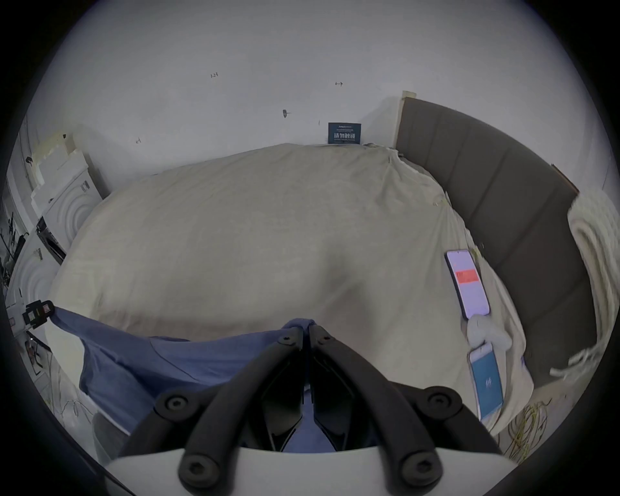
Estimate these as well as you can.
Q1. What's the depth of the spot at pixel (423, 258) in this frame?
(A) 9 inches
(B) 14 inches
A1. B

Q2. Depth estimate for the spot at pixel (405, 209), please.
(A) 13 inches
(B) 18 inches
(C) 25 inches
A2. B

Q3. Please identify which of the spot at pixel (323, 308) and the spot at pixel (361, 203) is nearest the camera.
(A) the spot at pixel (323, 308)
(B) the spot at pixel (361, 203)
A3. A

